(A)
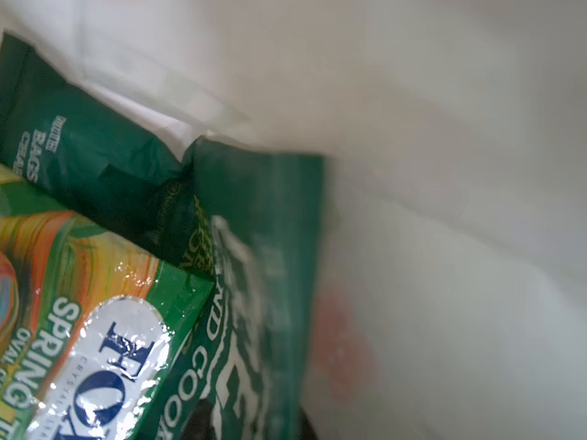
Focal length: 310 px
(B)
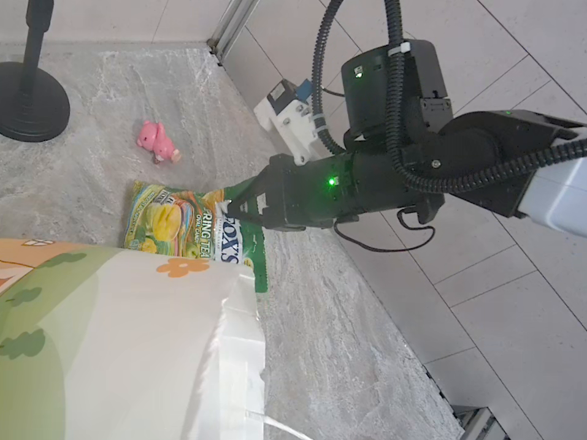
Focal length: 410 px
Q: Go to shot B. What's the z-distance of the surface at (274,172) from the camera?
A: 0.439 meters
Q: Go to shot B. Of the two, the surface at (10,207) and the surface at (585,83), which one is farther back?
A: the surface at (585,83)
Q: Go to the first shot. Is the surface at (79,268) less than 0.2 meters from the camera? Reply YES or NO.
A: YES
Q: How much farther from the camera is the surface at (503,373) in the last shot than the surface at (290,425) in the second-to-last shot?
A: 0.604 meters
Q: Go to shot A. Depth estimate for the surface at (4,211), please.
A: 0.108 meters
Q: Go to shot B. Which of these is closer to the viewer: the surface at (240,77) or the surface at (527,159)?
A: the surface at (527,159)
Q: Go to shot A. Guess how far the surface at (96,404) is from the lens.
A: 0.105 meters
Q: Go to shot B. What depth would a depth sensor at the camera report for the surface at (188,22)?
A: 0.717 meters
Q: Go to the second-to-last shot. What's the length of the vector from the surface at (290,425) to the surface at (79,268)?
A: 0.092 meters
